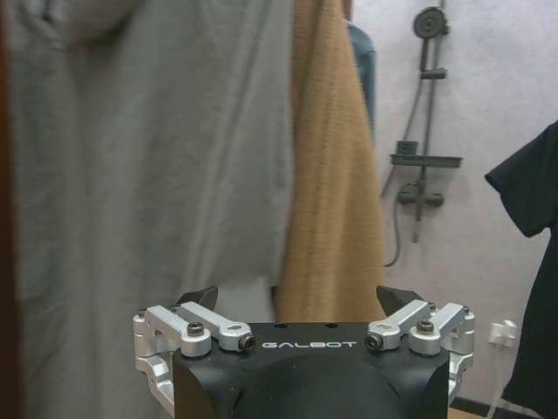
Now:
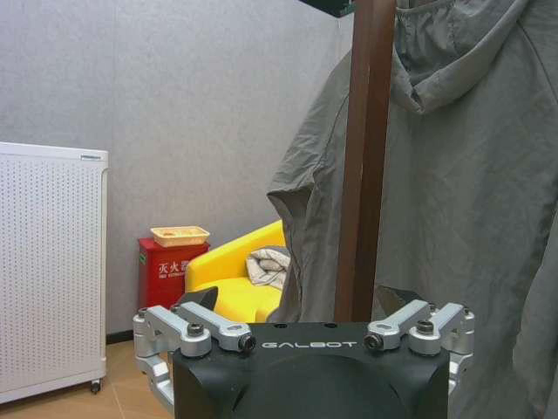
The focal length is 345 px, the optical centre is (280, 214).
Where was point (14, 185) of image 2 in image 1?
out of view
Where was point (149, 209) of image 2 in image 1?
out of view
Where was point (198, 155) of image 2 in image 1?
hidden
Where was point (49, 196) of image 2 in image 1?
out of view
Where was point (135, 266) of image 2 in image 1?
out of view
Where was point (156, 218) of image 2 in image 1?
out of view
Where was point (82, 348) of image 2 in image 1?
out of view
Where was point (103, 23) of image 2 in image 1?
out of view
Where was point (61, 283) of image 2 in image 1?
out of view
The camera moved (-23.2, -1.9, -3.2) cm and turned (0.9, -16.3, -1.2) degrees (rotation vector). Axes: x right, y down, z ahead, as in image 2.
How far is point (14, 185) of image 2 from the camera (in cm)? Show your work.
Same point in image 1: out of view, so can't triangulate
Depth by eye ~ 107.7 cm
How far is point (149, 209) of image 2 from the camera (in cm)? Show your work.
Same point in image 1: out of view, so can't triangulate
Depth by eye ~ 173.1 cm
